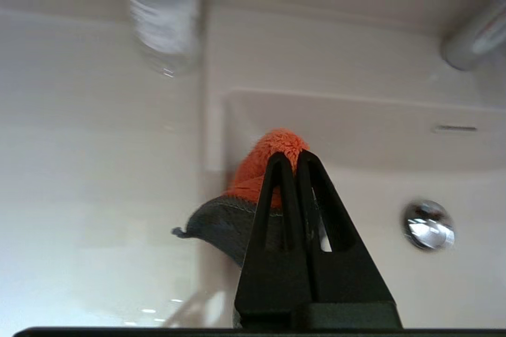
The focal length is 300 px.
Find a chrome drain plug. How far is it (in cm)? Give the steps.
Location: (428, 221)
Opposite edges: (424, 200), (432, 249)
Size in the image = √((432 − 424)² + (249 − 200)²) = 50 px
Physical size ≈ 6.6 cm
Depth = focal length × physical size ÷ size in the image = 300 × 6.6 ÷ 50 = 39.6 cm
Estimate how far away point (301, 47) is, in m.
0.328
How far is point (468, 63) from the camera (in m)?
0.363
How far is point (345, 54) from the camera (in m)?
0.339
